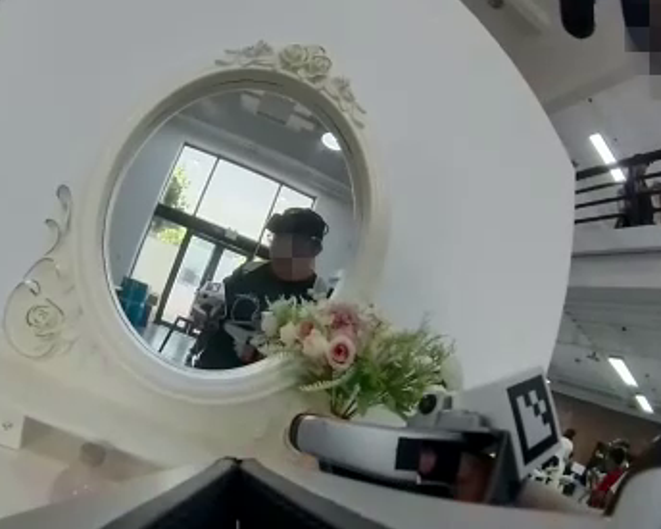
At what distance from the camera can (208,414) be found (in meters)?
0.41

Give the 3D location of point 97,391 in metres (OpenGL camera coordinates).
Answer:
(-0.373, -0.203, -0.338)

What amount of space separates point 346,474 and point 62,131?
62.5cm

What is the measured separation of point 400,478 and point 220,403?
14.81 inches

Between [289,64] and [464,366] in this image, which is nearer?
[289,64]

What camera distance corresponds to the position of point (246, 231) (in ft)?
1.71

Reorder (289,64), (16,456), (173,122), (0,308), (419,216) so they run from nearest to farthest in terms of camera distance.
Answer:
1. (16,456)
2. (0,308)
3. (173,122)
4. (289,64)
5. (419,216)

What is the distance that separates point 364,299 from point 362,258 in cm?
7.4

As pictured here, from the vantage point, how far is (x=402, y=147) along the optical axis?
2.031 ft

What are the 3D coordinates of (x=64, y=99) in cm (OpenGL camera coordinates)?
(-44.3, 33.9, -36.2)

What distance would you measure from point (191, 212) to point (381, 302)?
390 mm

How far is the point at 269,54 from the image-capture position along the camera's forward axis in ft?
1.67

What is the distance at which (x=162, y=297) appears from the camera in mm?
441

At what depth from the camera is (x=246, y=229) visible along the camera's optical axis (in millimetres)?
521

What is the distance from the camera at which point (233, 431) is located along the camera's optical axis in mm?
428

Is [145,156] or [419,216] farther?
[419,216]

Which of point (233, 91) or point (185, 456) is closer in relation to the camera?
point (185, 456)

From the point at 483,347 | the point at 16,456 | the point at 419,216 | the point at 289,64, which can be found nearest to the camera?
the point at 16,456

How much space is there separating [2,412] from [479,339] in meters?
0.94

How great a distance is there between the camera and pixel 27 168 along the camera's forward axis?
1.057 ft

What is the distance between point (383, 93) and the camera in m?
0.61

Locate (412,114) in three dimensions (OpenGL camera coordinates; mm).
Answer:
(187, 322, -642)

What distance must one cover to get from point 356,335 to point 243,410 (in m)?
0.24
